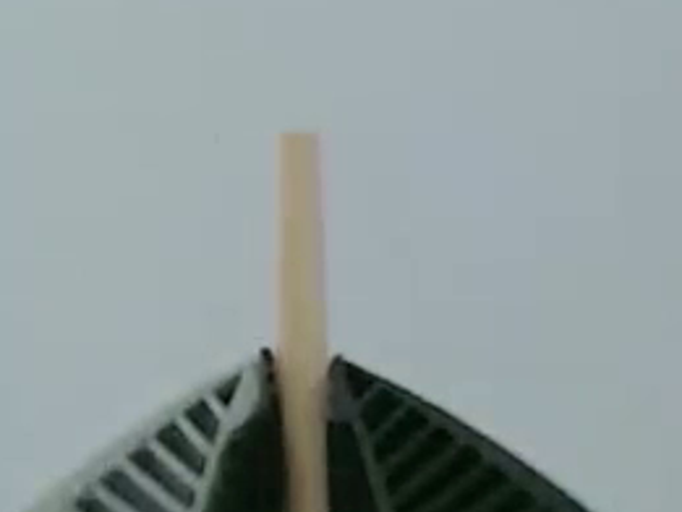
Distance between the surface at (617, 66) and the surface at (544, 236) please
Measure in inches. ~2.1 inches
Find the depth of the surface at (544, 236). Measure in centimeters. ~34.0 centimeters
